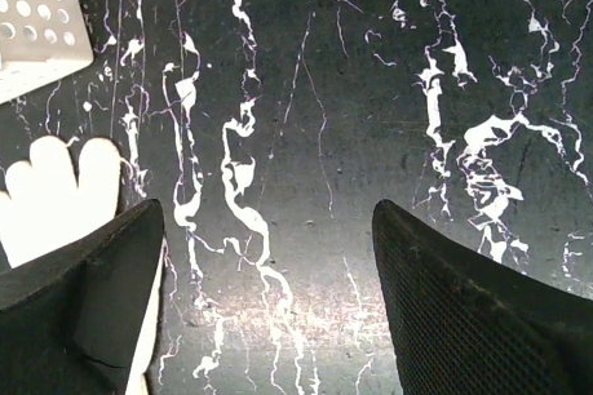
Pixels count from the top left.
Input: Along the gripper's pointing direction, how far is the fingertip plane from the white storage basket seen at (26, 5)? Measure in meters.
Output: roughly 0.165 m
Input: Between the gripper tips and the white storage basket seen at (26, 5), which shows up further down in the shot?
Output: the gripper tips
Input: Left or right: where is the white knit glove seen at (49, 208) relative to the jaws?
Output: left
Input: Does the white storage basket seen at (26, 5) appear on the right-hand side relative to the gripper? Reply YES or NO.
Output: NO
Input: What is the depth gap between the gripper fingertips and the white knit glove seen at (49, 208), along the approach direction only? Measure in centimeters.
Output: roughly 11.6 cm
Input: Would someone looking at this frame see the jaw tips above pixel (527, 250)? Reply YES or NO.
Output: YES
